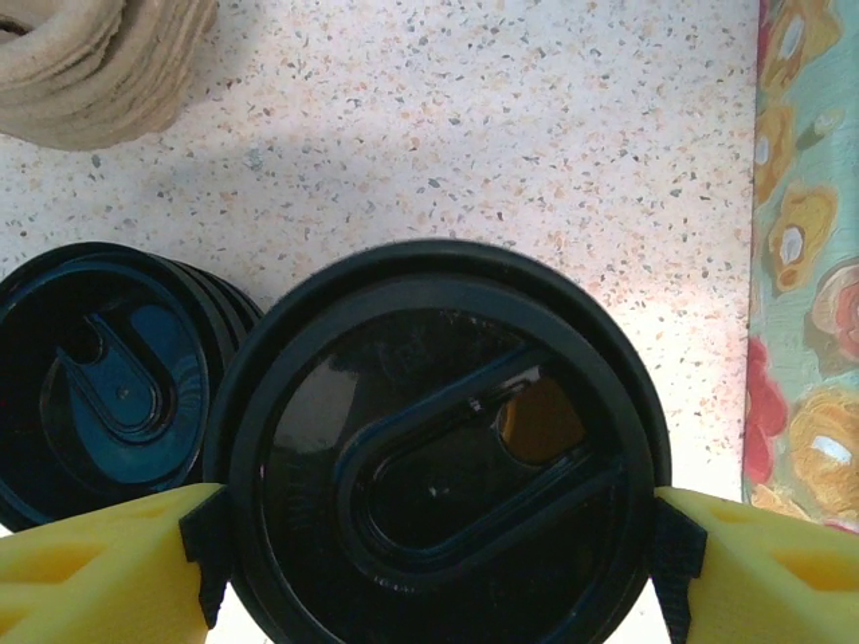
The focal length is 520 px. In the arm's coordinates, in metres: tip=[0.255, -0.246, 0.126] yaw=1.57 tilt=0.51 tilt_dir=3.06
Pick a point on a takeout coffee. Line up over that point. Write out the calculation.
Takeout coffee: pixel (436, 456)
Spot straight below the gripper: (436, 513)
Offset right in the image ≈ 0.000 m
Offset up in the image ≈ 0.011 m
Image right, in the arm's axes = (cos(yaw), sin(yaw)) = (cos(1.57), sin(1.57)) = (0.001, 1.000)
Image up, in the arm's axes = (-sin(yaw), cos(yaw)) = (-1.000, 0.001)
Move = offset right × image right + offset up × image up = 0.000 × (0.001, 1.000) + 0.011 × (-1.000, 0.001) = (-0.011, 0.000) m
New position = tip + move = (0.255, -0.246) + (-0.011, 0.000) = (0.244, -0.246) m
Length of the move = √((-0.011)² + 0.000²) = 0.011 m
Lined up already (within 0.02 m)? 0.011 < 0.02, so yes
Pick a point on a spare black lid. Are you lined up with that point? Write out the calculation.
Spare black lid: pixel (116, 383)
Spot straight below the gripper: (436, 513)
Offset right in the image ≈ -0.100 m
Offset up in the image ≈ 0.017 m
Image right, in the arm's axes = (cos(yaw), sin(yaw)) = (cos(1.57), sin(1.57)) = (0.001, 1.000)
Image up, in the arm's axes = (-sin(yaw), cos(yaw)) = (-1.000, 0.001)
Move = offset right × image right + offset up × image up = -0.100 × (0.001, 1.000) + 0.017 × (-1.000, 0.001) = (-0.017, -0.100) m
New position = tip + move = (0.255, -0.246) + (-0.017, -0.100) = (0.238, -0.346) m
Length of the move = √((-0.017)² + (-0.100)²) = 0.101 m
Lined up (within 0.02 m)? 0.101 ≥ 0.02, so no
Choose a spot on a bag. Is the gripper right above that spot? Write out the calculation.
Bag: pixel (805, 269)
Spot straight below the gripper: (436, 513)
Offset right in the image ≈ 0.129 m
Offset up in the image ≈ 0.054 m
Image right, in the arm's axes = (cos(yaw), sin(yaw)) = (cos(1.57), sin(1.57)) = (0.001, 1.000)
Image up, in the arm's axes = (-sin(yaw), cos(yaw)) = (-1.000, 0.001)
Move = offset right × image right + offset up × image up = 0.129 × (0.001, 1.000) + 0.054 × (-1.000, 0.001) = (-0.054, 0.129) m
New position = tip + move = (0.255, -0.246) + (-0.054, 0.129) = (0.201, -0.117) m
Length of the move = √((-0.054)² + 0.129²) = 0.140 m
Lined up (within 0.02 m)? 0.140 ≥ 0.02, so no
